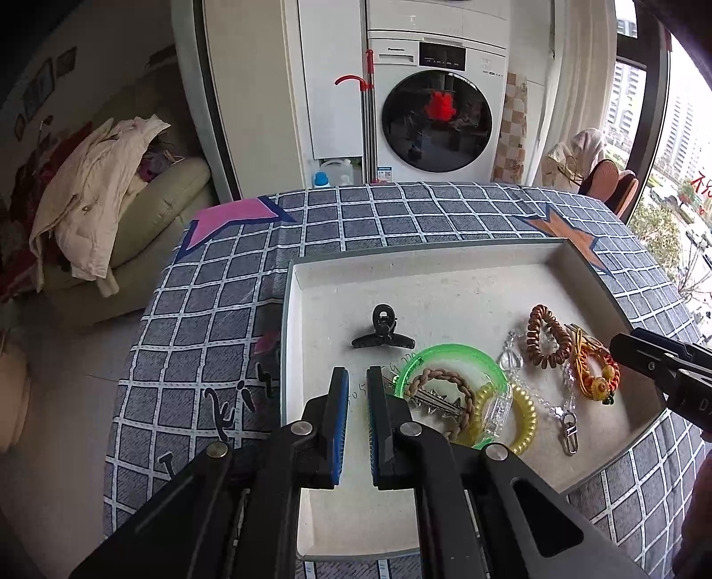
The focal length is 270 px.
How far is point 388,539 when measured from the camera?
0.378 feet

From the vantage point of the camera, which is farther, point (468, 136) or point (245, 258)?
point (468, 136)

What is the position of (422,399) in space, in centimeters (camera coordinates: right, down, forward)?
(4.1, 6.0, 16.5)

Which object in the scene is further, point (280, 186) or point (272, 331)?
point (280, 186)

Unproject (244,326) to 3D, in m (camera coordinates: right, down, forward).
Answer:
(-0.099, 0.018, 0.221)

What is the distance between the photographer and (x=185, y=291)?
10.09 inches

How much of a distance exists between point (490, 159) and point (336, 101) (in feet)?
2.488

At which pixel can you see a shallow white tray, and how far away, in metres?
(445, 276), 0.243 metres

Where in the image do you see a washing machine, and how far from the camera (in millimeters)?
[438,106], 890 millimeters

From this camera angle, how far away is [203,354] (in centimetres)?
20.5

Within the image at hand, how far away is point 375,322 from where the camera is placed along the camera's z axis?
193 millimetres

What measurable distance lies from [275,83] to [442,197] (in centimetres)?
71.3

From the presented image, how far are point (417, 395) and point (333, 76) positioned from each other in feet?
3.923

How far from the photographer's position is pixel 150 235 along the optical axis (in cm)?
62.1

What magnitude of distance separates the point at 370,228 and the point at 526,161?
137.2cm

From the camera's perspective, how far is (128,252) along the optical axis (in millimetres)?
627

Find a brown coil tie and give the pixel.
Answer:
[545,338]

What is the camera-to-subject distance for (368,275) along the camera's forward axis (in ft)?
0.782

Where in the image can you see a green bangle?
(450, 356)

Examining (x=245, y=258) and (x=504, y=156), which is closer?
(x=245, y=258)

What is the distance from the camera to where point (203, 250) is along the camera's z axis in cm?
30.0

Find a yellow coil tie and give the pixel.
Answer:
(525,411)

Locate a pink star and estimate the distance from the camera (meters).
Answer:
[222,222], 0.336 meters
